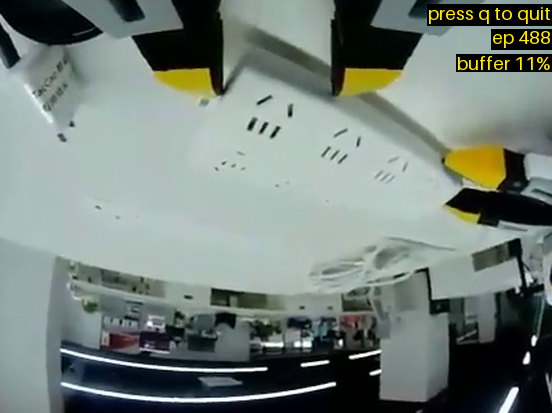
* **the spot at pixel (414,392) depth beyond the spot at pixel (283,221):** 292 centimeters.
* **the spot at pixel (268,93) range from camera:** 12 centimeters.
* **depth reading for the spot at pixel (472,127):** 16 centimeters.
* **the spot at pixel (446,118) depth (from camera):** 15 centimeters.
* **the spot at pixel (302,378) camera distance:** 431 centimeters.
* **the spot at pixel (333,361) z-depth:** 453 centimeters.
